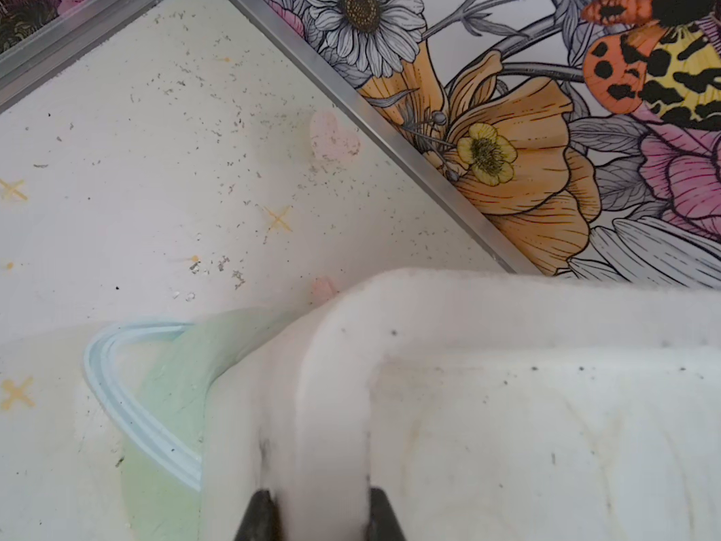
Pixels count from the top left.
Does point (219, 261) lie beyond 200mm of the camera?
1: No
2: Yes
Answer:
2
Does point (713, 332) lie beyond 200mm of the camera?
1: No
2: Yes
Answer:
1
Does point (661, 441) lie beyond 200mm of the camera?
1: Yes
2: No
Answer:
2
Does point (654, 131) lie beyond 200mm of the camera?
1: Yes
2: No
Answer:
1
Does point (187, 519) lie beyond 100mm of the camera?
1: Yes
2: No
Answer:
1
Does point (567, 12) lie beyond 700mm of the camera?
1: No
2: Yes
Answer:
1
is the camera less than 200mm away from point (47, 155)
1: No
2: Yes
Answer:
1
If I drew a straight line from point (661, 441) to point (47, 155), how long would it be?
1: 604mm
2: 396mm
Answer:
2
